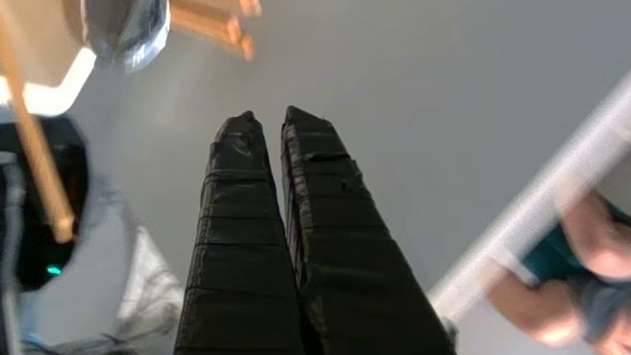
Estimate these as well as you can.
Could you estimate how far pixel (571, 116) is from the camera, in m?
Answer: 0.191
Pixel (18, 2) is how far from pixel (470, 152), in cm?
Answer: 20.3
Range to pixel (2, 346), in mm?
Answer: 778
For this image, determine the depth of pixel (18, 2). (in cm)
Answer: 27.1
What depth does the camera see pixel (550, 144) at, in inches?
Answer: 7.6
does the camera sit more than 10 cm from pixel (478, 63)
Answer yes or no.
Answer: Yes
